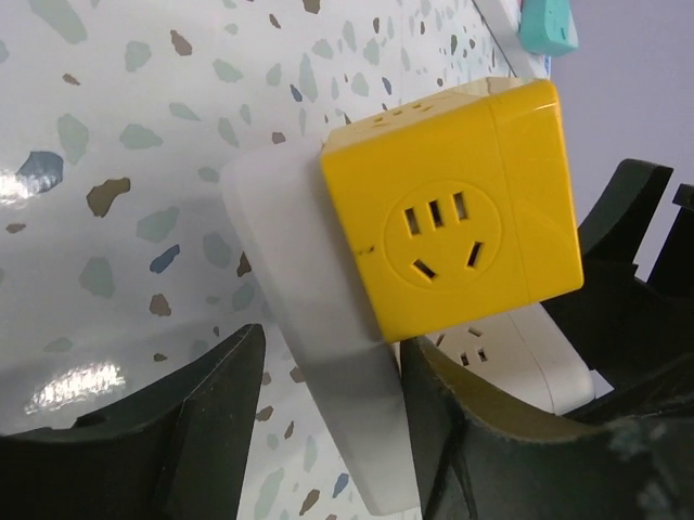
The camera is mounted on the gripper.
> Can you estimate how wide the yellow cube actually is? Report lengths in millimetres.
approximately 55 mm
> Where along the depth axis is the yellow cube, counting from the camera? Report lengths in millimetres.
approximately 101 mm
